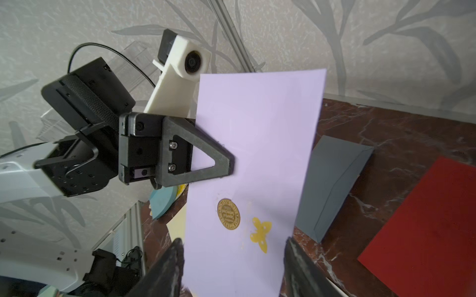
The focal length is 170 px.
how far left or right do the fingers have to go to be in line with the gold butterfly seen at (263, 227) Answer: right by 2.2 cm
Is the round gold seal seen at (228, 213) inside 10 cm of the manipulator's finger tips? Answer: yes
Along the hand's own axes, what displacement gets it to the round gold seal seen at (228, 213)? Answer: left by 0.4 cm, down by 2.4 cm and forward by 4.4 cm
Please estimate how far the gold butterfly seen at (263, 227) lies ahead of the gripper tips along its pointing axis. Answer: 2.4 cm
